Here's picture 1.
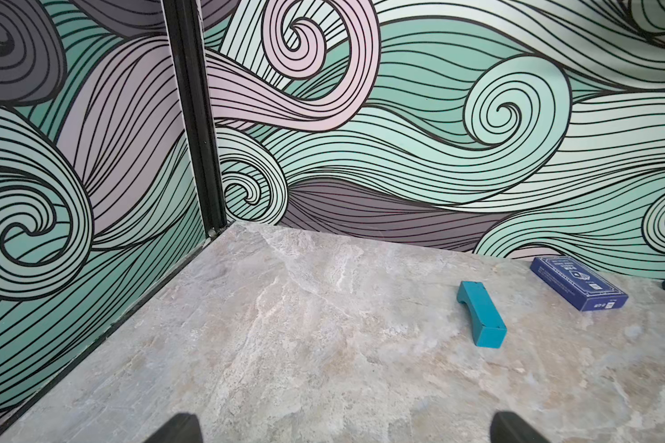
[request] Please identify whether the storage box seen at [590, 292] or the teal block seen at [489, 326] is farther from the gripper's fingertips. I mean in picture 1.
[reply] the storage box
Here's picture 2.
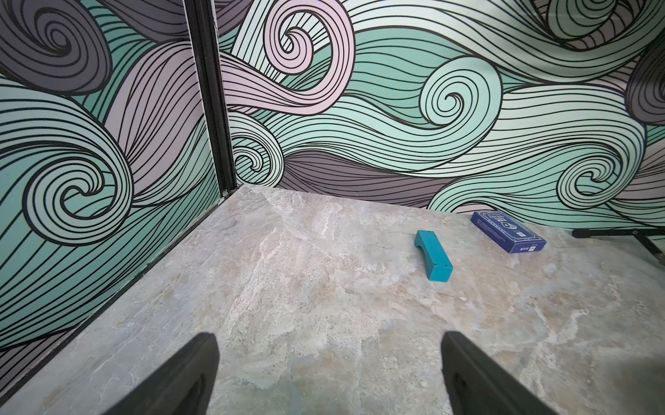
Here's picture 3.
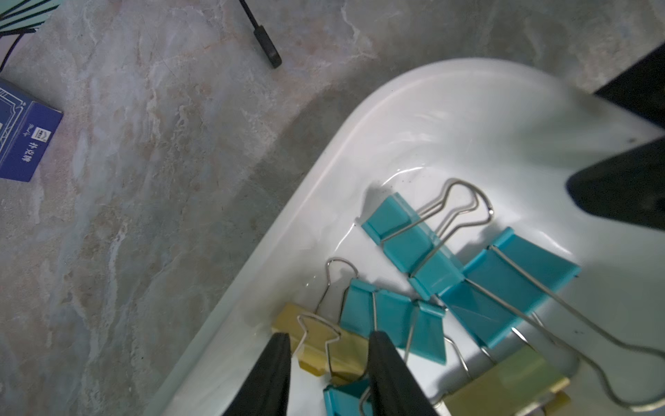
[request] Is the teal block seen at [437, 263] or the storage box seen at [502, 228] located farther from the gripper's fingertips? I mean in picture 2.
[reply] the storage box
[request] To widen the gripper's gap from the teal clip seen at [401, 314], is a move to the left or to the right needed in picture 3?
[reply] left
